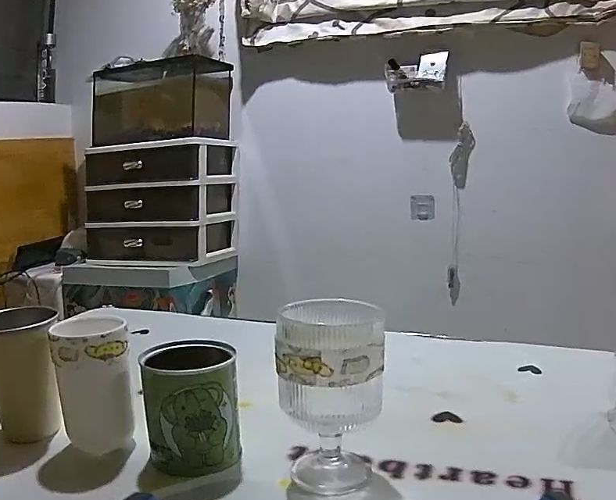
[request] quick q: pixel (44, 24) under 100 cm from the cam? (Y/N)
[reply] N.
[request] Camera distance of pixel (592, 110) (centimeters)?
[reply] 112.5 cm.
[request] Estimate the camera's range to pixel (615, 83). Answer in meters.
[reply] 1.097 m.
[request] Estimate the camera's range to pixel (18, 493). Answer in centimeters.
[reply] 35.5 cm.
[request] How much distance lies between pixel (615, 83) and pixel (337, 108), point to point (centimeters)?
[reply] 63.0 cm.
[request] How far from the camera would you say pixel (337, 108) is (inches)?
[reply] 52.6 in.
